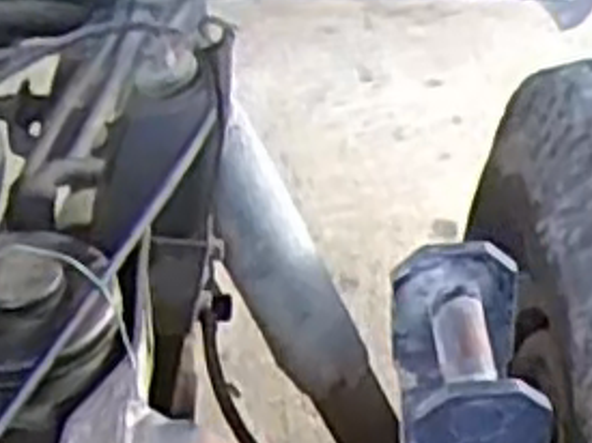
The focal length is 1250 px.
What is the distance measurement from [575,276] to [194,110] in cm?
25.2

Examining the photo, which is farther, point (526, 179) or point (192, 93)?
point (526, 179)

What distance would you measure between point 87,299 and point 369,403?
340mm

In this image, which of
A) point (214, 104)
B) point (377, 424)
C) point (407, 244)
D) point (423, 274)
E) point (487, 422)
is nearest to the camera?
point (487, 422)

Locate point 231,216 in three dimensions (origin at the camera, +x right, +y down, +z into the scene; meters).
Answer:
(-0.040, -0.003, 0.778)

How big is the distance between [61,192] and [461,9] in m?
1.097

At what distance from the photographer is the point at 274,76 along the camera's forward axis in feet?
5.749

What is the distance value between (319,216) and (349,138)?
0.437ft

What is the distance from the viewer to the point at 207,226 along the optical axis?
0.757m

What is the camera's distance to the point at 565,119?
851 mm

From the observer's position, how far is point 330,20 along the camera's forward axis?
179.2 cm

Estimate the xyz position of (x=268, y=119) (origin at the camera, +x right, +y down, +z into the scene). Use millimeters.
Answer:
(-39, -142, 1751)

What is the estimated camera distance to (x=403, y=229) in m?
1.730

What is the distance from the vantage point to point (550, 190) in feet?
2.729

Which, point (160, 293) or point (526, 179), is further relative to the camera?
point (526, 179)

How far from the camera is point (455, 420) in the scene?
314 mm

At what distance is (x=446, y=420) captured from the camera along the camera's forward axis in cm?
31.4

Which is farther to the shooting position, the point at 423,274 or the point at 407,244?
the point at 407,244

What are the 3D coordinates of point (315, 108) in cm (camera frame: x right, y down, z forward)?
(2.8, -16.0, 177.8)

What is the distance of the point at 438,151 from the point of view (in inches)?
71.45

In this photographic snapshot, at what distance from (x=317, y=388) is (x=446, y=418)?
59.8 centimetres

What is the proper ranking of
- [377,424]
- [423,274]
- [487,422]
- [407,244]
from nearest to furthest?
[487,422], [423,274], [377,424], [407,244]

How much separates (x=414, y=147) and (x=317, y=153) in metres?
0.151
